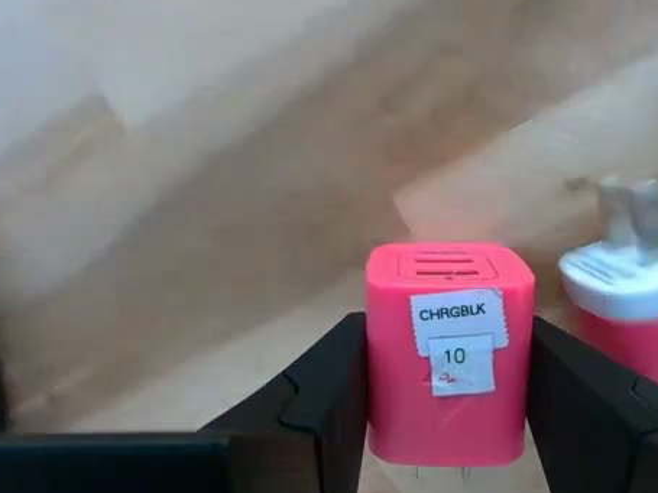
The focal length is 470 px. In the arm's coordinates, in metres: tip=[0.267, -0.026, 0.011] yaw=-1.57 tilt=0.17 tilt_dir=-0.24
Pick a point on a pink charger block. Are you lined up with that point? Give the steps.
Pink charger block: at (450, 372)
Going straight down, the gripper lands at: (439, 338)
Gap right in the image ~ 0.000 m
Gap up in the image ~ 0.001 m
Image right, in the arm's axes = (cos(yaw), sin(yaw)) = (cos(-1.57), sin(-1.57)) = (0.001, -1.000)
Image up, in the arm's axes = (-sin(yaw), cos(yaw)) = (1.000, 0.001)
Move = gap right * image right + gap up * image up = 0.000 * (0.001, -1.000) + 0.001 * (1.000, 0.001) = (0.001, 0.000) m
Target = tip + move = (0.267, -0.026) + (0.001, 0.000) = (0.268, -0.026) m
Distance to move = sqrt(0.001**2 + 0.000**2) = 0.001 m
Lined up (within 0.02 m)? 0.001 < 0.02, so yes
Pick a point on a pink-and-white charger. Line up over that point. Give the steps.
Pink-and-white charger: at (654, 318)
Going straight down, the gripper lands at: (439, 338)
Gap right in the image ~ 0.042 m
Gap up in the image ~ 0.009 m
Image right, in the arm's axes = (cos(yaw), sin(yaw)) = (cos(-1.57), sin(-1.57)) = (0.001, -1.000)
Image up, in the arm's axes = (-sin(yaw), cos(yaw)) = (1.000, 0.001)
Move = gap right * image right + gap up * image up = 0.042 * (0.001, -1.000) + 0.009 * (1.000, 0.001) = (0.009, -0.042) m
Target = tip + move = (0.267, -0.026) + (0.009, -0.042) = (0.276, -0.068) m
Distance to move = sqrt(0.009**2 + (-0.042)**2) = 0.043 m
Already lined up (within 0.02 m)? 0.043 >= 0.02, so no
